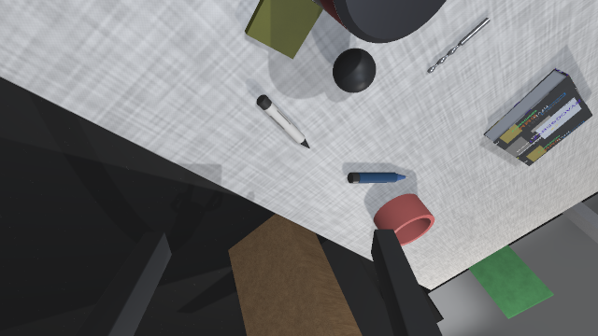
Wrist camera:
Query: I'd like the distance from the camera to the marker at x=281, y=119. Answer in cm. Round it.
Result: 30 cm
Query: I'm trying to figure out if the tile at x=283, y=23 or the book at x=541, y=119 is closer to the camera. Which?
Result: the tile
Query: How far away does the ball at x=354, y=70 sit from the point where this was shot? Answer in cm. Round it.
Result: 26 cm
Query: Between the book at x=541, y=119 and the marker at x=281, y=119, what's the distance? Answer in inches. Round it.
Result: 17 in
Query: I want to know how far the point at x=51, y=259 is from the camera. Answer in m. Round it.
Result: 1.27 m
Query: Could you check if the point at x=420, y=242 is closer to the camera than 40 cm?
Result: no
